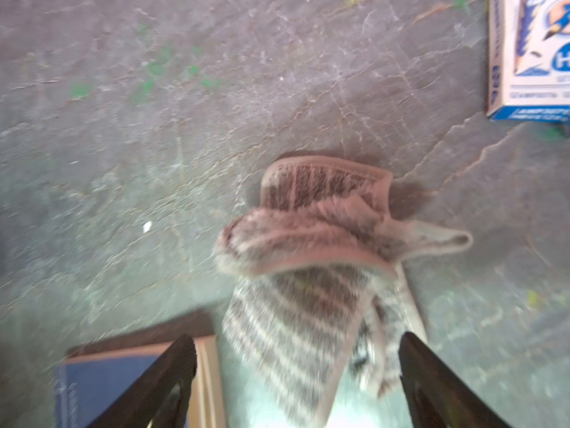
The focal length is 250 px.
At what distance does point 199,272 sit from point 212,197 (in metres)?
0.054

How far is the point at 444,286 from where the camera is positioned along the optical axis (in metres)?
0.150

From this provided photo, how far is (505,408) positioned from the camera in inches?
5.35

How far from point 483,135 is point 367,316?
0.421ft

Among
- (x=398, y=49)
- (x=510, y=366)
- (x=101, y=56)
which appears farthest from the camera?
(x=101, y=56)

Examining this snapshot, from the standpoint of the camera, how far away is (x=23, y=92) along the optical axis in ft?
0.889

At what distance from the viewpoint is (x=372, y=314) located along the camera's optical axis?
0.505ft

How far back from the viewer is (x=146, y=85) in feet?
0.751

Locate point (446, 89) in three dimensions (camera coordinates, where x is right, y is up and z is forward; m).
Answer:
(0.107, 0.077, 0.160)

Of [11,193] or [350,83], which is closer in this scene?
[350,83]

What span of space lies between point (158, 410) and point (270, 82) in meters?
0.194

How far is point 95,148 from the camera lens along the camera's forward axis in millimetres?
236

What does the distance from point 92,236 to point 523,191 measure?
0.322m

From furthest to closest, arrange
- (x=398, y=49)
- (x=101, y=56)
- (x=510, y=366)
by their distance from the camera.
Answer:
1. (x=101, y=56)
2. (x=398, y=49)
3. (x=510, y=366)

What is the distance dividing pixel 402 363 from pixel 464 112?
0.148 m

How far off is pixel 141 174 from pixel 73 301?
0.116 meters

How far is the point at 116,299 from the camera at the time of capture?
0.212m

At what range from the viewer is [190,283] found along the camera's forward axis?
0.641ft

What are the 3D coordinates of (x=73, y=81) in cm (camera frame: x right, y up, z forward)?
(-20.8, 12.2, 25.4)

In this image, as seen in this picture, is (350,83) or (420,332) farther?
(350,83)

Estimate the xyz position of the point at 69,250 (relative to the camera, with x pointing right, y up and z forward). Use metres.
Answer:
(-0.190, -0.029, 0.231)

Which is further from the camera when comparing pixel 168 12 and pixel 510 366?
pixel 168 12

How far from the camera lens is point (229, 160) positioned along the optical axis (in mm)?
198
